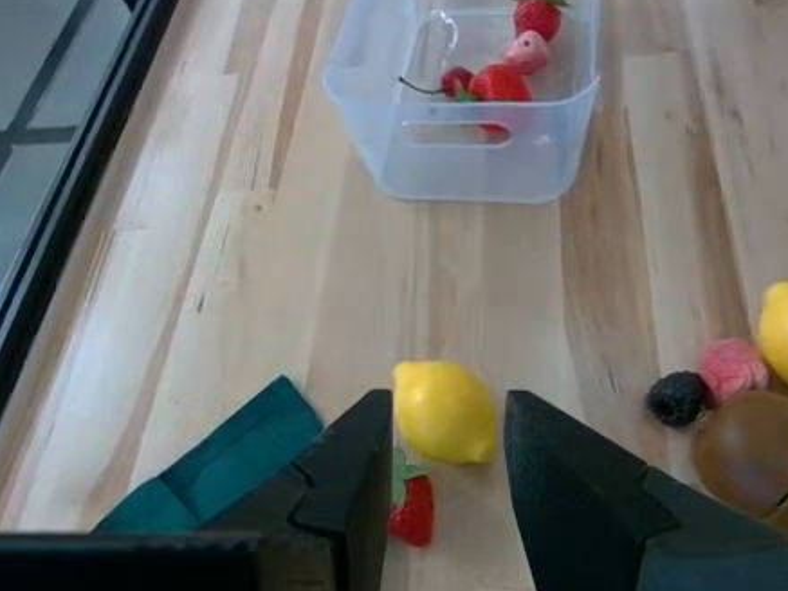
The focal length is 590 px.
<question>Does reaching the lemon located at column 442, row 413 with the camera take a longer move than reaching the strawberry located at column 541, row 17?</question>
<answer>no</answer>
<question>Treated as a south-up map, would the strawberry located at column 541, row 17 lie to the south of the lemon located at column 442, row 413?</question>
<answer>yes</answer>
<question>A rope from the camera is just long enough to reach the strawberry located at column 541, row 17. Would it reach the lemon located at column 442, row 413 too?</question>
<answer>yes</answer>
